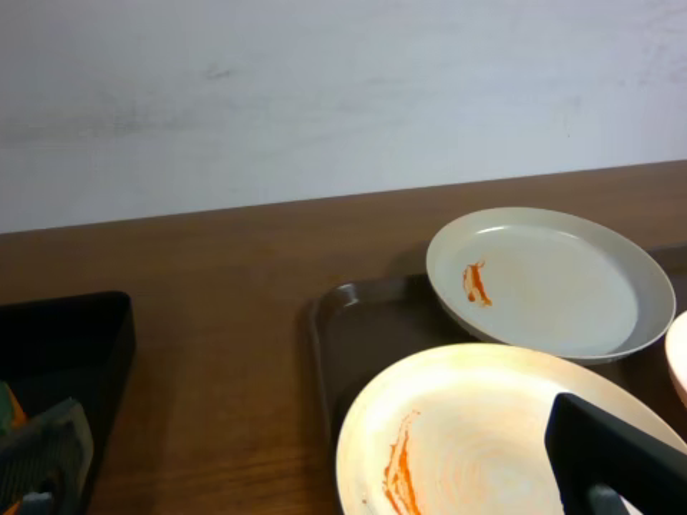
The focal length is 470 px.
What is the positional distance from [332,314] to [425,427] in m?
0.140

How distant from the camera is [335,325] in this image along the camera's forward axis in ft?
1.291

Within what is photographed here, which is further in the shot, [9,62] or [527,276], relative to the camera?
[9,62]

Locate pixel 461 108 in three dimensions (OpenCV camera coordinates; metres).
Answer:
(0.150, -0.191, 0.600)

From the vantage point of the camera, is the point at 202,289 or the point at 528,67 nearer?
the point at 202,289

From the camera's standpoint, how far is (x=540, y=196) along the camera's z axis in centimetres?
60.1

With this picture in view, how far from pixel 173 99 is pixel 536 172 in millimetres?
490

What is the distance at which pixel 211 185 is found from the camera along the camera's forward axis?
60.1cm

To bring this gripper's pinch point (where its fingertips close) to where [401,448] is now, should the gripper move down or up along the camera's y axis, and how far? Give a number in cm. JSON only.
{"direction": "down", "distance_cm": 8.1}

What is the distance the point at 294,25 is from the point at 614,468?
0.545m

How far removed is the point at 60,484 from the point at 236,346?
0.298 metres

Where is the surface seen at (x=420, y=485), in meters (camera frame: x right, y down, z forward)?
(0.043, 0.129, 0.262)

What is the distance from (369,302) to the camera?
1.370ft

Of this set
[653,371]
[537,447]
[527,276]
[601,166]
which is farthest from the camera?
[601,166]

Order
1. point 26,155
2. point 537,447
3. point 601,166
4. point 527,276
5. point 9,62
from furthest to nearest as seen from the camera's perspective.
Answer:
point 601,166, point 26,155, point 9,62, point 527,276, point 537,447

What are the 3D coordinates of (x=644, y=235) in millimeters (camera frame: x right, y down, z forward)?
(318, -24, 503)

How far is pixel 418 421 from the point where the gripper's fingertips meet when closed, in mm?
221

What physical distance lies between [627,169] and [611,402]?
49.2cm

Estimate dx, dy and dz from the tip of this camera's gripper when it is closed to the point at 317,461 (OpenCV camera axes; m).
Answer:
(-0.011, 0.090, 0.185)

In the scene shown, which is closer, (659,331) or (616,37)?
(659,331)

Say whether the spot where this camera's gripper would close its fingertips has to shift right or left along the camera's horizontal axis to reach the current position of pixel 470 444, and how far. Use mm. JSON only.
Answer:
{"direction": "right", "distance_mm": 82}

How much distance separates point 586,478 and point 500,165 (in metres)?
0.612

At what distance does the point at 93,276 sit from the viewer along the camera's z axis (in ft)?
1.582

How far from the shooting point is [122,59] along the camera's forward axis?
20.13 inches

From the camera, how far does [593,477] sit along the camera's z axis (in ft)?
0.274

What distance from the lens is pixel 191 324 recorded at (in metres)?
0.403

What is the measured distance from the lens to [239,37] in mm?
519
